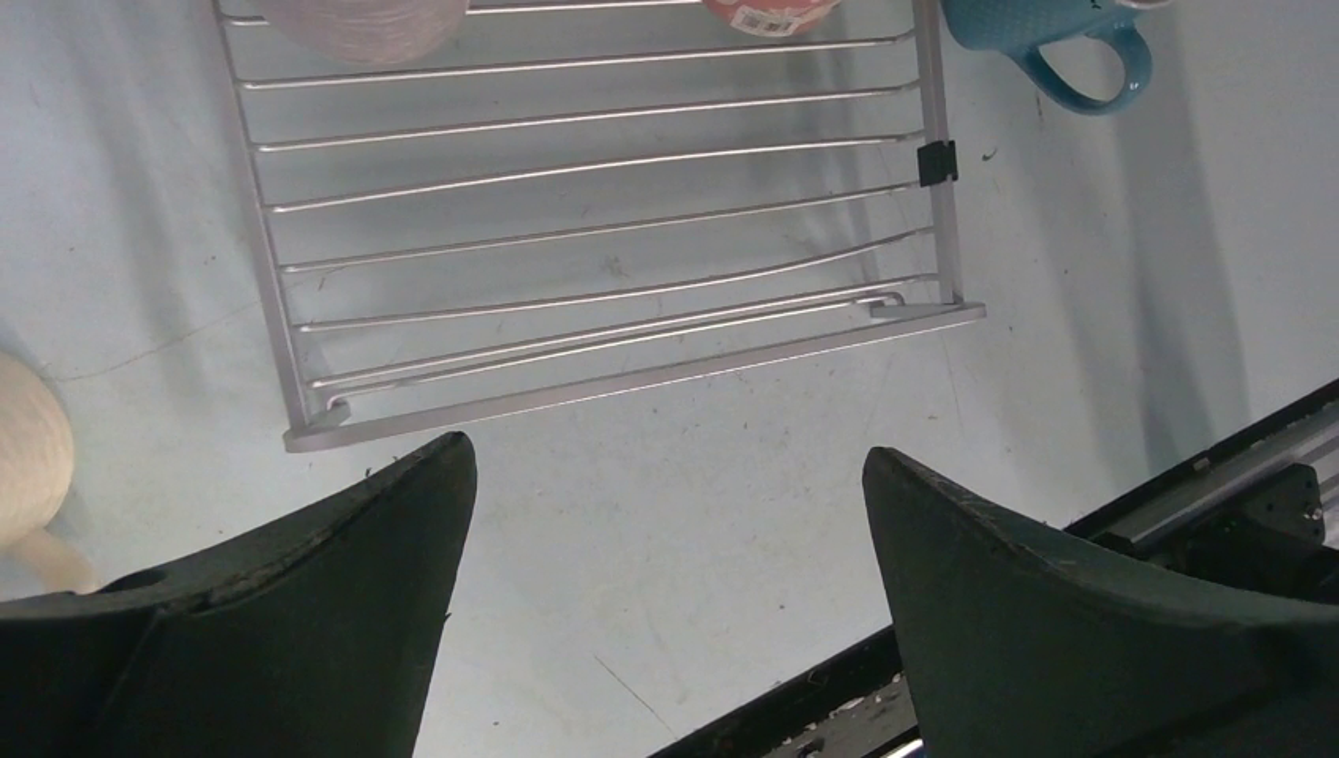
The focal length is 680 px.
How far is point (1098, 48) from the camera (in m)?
0.418
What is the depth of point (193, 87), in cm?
29.1
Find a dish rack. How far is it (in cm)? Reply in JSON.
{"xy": [667, 217], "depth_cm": 35.6}
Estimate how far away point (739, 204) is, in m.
0.366
